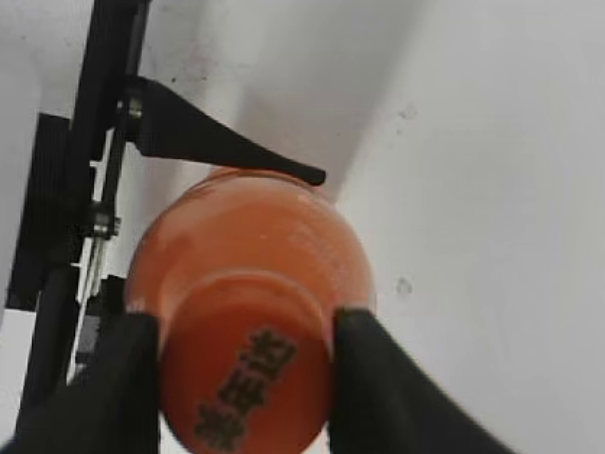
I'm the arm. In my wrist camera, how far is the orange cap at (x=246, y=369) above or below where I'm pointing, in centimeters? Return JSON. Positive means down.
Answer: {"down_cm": -0.8}
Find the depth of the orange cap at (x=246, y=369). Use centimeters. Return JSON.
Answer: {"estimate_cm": 10.8}
